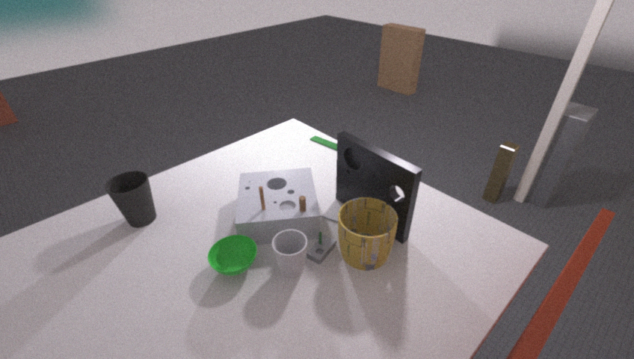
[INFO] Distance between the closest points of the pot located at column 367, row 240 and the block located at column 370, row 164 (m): 0.019
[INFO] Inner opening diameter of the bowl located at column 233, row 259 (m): 0.091
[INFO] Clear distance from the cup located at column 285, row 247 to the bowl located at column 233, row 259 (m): 0.038
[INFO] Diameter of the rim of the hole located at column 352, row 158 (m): 0.051
